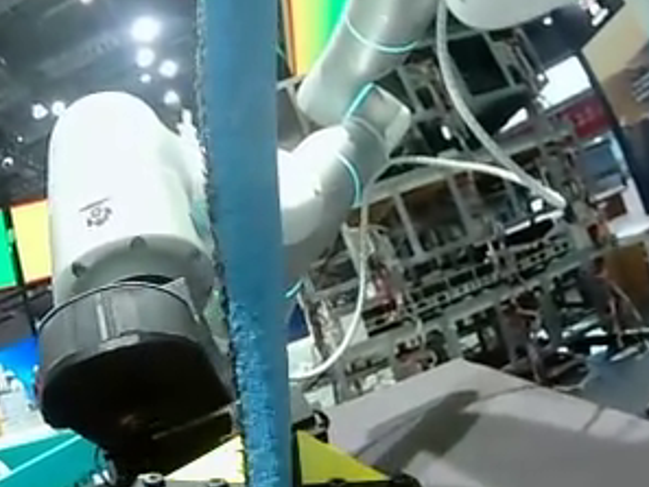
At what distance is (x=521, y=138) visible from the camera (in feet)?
8.39

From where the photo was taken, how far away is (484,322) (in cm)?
244.8

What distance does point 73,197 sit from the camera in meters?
0.24

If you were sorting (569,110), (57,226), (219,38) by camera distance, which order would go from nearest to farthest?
(219,38) → (57,226) → (569,110)

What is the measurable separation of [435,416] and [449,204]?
202.3 centimetres

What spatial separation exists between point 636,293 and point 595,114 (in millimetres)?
3628

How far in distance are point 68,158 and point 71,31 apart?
5.95 meters

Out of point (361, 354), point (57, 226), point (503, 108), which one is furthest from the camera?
point (503, 108)

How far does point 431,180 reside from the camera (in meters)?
2.33

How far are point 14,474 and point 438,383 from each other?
26.69 inches

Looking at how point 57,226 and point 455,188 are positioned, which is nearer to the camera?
point 57,226

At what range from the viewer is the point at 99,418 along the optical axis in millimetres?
159

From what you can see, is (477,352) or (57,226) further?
(477,352)

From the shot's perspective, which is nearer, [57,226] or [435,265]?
[57,226]

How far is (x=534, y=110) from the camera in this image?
8.145ft

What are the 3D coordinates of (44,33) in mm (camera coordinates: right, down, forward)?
(-3392, -2656, 4533)

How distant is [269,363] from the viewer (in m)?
0.06

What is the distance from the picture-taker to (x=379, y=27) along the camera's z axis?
46.7cm

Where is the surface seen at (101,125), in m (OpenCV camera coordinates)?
(-0.146, -0.080, 0.275)

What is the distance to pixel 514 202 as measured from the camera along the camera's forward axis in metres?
2.63

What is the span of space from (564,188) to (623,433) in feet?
8.34

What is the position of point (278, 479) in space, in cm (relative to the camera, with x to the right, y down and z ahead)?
(-0.7, 3.6, 6.5)

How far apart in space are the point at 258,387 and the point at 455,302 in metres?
2.39
